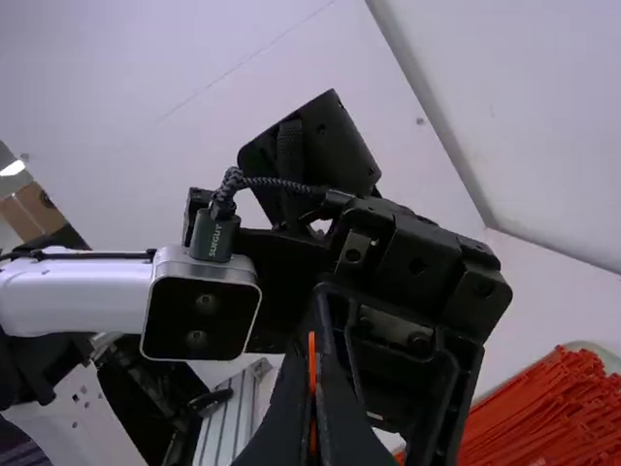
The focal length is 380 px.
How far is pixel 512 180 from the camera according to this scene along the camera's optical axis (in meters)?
0.735

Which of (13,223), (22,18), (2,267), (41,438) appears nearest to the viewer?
(2,267)

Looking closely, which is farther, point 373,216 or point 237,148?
point 237,148

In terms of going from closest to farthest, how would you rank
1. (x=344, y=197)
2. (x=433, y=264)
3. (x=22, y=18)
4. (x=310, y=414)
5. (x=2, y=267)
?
(x=310, y=414)
(x=433, y=264)
(x=344, y=197)
(x=2, y=267)
(x=22, y=18)

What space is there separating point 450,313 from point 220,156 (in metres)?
0.730

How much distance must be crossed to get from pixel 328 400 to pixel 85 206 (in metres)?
0.871

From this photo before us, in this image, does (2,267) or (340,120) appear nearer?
(340,120)

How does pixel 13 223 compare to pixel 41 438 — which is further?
pixel 13 223

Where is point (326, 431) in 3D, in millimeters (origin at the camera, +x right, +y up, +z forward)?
(2, -31, 60)

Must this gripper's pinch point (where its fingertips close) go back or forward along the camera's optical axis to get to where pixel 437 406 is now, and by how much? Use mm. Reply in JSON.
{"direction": "forward", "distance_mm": 28}

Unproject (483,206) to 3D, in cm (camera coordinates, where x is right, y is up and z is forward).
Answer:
(40.8, 7.4, 89.9)

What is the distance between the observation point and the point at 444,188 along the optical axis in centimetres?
87.5

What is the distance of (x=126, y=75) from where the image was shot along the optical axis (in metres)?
0.743

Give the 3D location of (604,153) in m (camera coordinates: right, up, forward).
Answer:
(0.386, 0.110, 0.495)

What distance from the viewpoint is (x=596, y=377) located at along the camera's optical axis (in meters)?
0.447

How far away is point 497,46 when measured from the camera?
0.561 meters

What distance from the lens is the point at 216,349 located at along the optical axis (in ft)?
0.520

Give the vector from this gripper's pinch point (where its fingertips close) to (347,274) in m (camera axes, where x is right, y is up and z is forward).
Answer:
(0.014, 0.020, 0.059)

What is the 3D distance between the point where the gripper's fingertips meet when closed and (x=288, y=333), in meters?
0.086

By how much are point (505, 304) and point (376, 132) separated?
738mm

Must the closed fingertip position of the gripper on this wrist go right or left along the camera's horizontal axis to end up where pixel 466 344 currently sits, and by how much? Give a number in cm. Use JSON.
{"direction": "right", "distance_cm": 5.6}

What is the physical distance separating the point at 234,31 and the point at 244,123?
17.7 centimetres

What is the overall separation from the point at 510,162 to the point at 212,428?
779mm

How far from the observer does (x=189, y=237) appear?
15.8 centimetres

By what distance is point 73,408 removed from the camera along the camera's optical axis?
0.340 metres

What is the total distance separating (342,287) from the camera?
0.466 ft

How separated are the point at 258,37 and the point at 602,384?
78.9 centimetres
